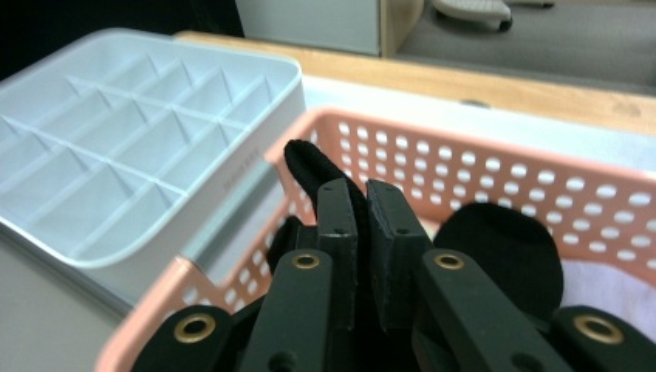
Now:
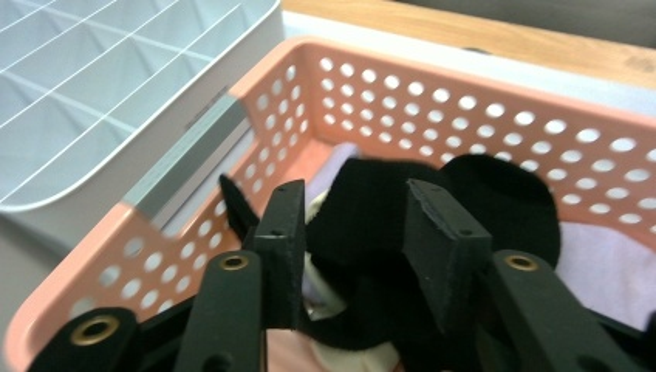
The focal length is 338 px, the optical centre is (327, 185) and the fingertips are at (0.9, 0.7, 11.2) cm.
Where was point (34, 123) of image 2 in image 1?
[92, 186]
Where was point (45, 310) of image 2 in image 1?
[125, 349]
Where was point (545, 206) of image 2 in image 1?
[546, 247]
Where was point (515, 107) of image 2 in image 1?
[509, 160]
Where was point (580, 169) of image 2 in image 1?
[574, 212]
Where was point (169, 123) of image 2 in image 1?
[212, 184]
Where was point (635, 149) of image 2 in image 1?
[616, 193]
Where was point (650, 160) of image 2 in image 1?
[632, 203]
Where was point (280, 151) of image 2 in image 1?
[306, 204]
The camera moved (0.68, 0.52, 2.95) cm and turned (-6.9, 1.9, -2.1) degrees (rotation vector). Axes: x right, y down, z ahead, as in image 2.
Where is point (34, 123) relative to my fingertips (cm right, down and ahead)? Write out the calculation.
In image 1: (92, 186)
Lens distortion: small
Without the rotation = (92, 186) rotated by (6.9, -1.9, 2.1) degrees = (74, 135)
Shift in x = 74 − 34 = 40 px
Pixels from centre = 74 − 327 = -253 px
Depth = (focal length × move right − pixels from centre × move ahead) / shift = (338 × 0.68 − (-253) × 2.95) / 40 = (229.84 − (-746.35)) / 40 = 976.19 / 40 = 24.4 cm
Right of the camera ≈ -21.4 cm
Down from the camera ≈ -4.6 cm
Offset = (right, down, depth) − fingertips = (-21.4, -4.6, 24.4) − (0.9, 0.7, 11.2) = (-22.3, -5.3, 13.2) cm
Between the fingers? no
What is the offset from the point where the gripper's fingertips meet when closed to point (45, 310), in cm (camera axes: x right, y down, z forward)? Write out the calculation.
In image 1: (125, 349)
Lens distortion: small
Without the rotation = (125, 349) rotated by (6.9, -1.9, 2.1) degrees = (115, 297)
Shift in x = 115 − 45 = 70 px
Pixels from centre = 115 − 327 = -212 px
Depth = (focal length × move right − pixels from centre × move ahead) / shift = (338 × 0.68 − (-212) × 2.95) / 70 = (229.84 − (-625.4)) / 70 = 855.24 / 70 = 12.2 cm
Right of the camera = (x − centre x) × depth / focal length = (45 − 327) × 12.2 / 338 = -10.2 cm
Down from the camera = (y − centre y) × depth / focal length = (310 − 185) × 12.2 / 338 = 4.5 cm
Offset = (right, down, depth) − fingertips = (-10.2, 4.5, 12.2) − (0.9, 0.7, 11.2) = (-11.1, 3.8, 1.0) cm
Between the fingers? no
